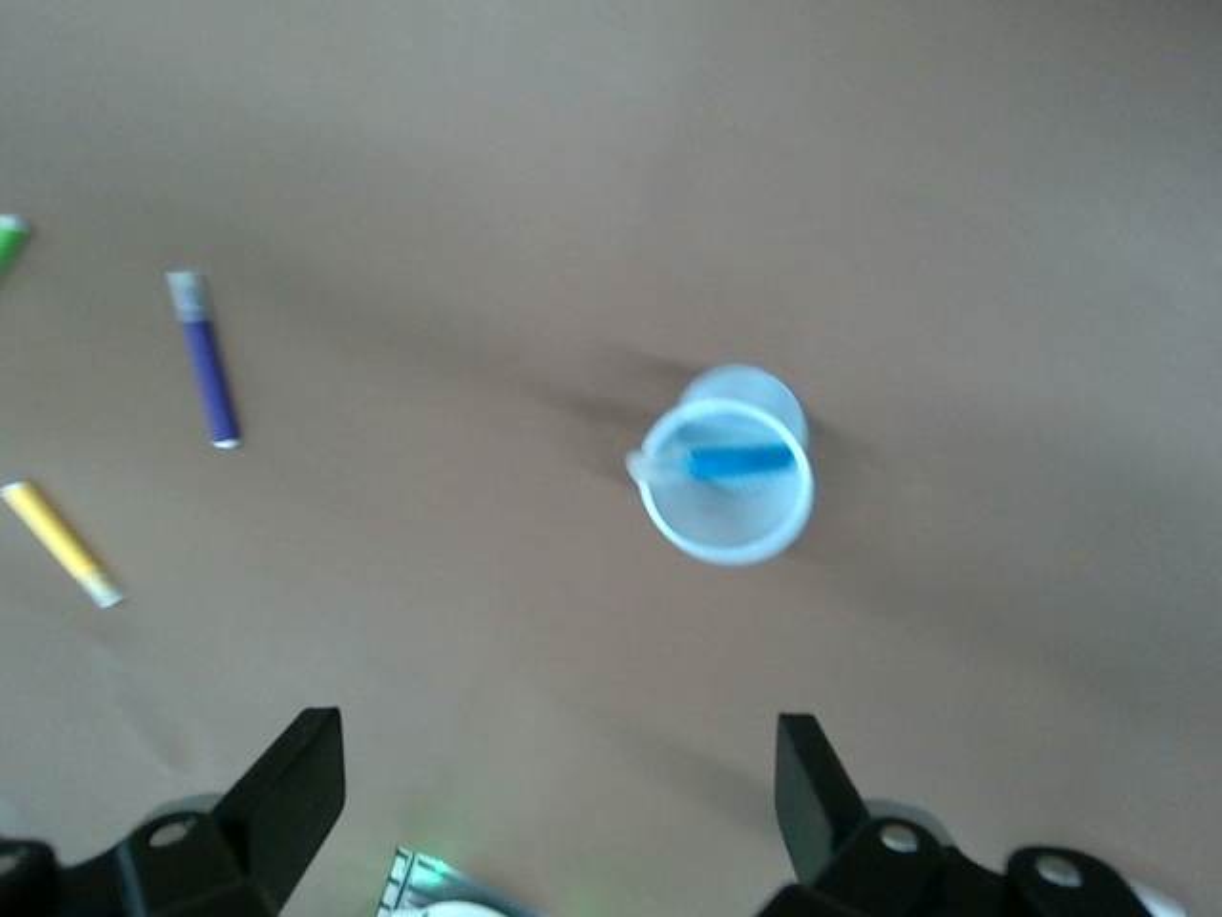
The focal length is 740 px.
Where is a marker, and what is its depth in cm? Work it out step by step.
Position in the image: (31, 507)
Edge pixels: (12, 484), (113, 604)
Size in pixels = sqrt((113 - 12)**2 + (604 - 484)**2) = 157 px
True size ~ 13.4 cm
Distance from the camera = focal length * true size / size in pixels = 740 * 13.4 / 157 = 63.2 cm
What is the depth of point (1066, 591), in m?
0.459
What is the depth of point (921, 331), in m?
0.429
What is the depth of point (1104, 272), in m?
0.397
